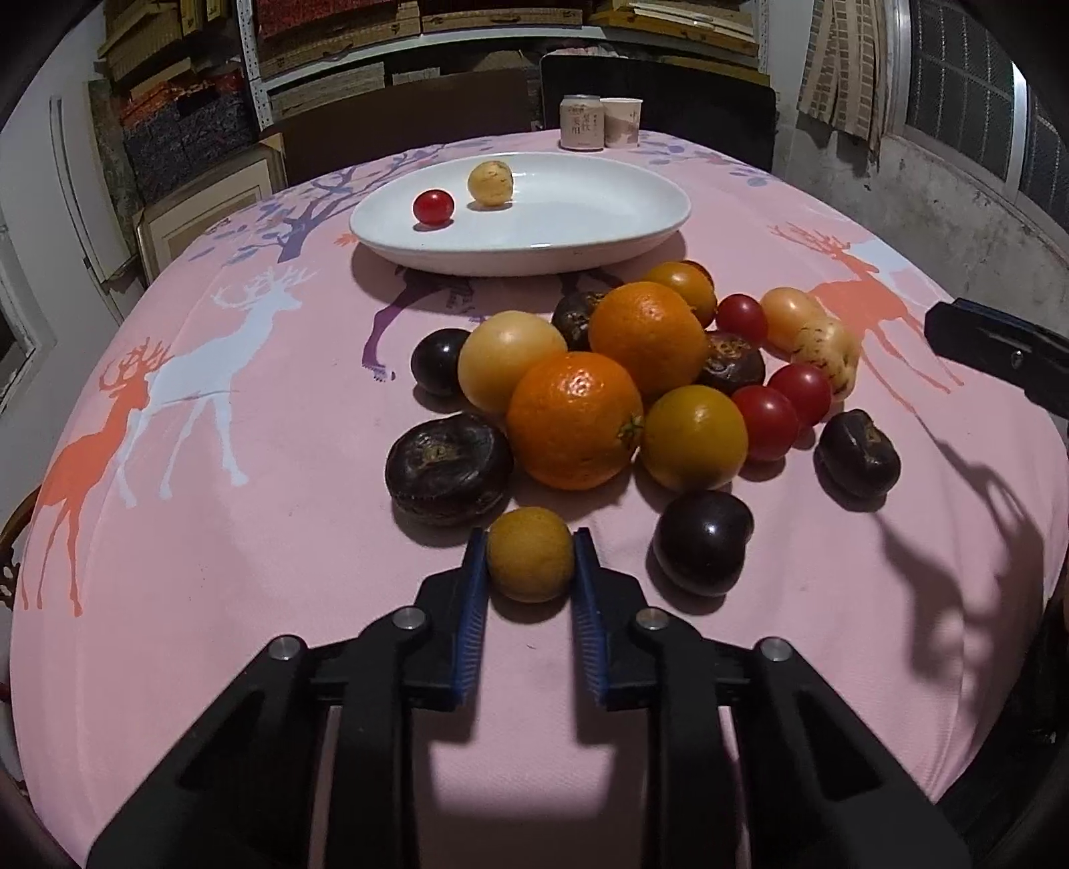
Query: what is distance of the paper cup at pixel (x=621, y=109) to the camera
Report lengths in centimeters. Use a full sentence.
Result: From the viewpoint of this photo, the paper cup at pixel (x=621, y=109) is 45.1 centimeters away.
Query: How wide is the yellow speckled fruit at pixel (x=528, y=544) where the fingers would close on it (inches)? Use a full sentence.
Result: Width-wise, the yellow speckled fruit at pixel (x=528, y=544) comes in at 0.9 inches.
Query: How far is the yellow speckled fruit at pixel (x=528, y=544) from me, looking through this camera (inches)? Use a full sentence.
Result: Measured from the camera, the yellow speckled fruit at pixel (x=528, y=544) is 4.2 inches away.
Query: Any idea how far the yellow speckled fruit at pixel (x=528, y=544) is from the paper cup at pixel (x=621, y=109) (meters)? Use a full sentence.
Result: In the real scene, the yellow speckled fruit at pixel (x=528, y=544) and the paper cup at pixel (x=621, y=109) are separated by 0.636 meters, point to point.
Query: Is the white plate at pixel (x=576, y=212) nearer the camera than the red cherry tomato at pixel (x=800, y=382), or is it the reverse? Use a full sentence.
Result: In this photo, of the white plate at pixel (x=576, y=212) and the red cherry tomato at pixel (x=800, y=382), the one closer to the camera is the red cherry tomato.
